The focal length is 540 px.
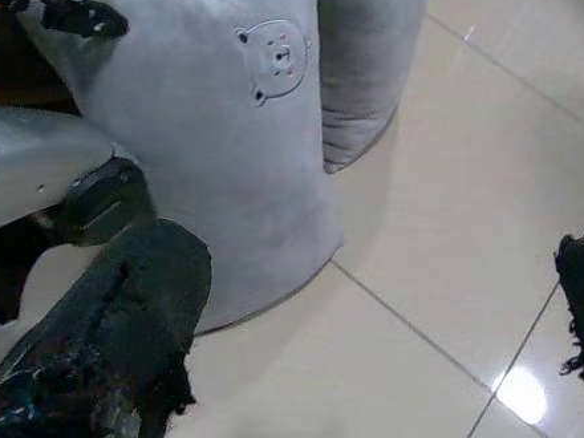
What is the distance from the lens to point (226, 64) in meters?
0.461

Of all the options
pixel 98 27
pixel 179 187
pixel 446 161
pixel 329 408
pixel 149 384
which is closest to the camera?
pixel 149 384

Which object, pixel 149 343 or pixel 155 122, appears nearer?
pixel 149 343

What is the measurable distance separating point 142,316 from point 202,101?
405 millimetres

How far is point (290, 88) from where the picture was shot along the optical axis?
1.711 feet

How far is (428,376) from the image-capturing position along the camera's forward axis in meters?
0.698

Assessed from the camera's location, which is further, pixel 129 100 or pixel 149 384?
pixel 129 100

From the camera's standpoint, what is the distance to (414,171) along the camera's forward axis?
2.716ft

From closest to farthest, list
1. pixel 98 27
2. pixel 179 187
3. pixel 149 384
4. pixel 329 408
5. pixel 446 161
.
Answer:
pixel 149 384, pixel 98 27, pixel 179 187, pixel 329 408, pixel 446 161

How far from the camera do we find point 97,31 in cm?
40.9

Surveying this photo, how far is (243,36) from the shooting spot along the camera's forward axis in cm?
46.5

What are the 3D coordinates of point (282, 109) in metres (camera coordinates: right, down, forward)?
(-0.010, -0.105, 0.522)

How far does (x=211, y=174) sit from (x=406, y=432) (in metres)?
0.405

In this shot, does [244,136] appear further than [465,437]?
No

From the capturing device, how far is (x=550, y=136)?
90.2cm

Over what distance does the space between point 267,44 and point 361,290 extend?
377 millimetres

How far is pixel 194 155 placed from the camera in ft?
1.584

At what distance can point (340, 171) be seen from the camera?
0.808 m

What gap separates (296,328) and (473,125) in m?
0.460

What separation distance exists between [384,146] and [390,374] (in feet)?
1.139

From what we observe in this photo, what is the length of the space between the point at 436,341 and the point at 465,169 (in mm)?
285

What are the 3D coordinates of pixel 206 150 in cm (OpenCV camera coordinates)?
(-7.5, -6.0, 48.6)

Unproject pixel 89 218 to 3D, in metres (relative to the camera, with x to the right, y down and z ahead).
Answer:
(-0.167, -0.001, 0.466)
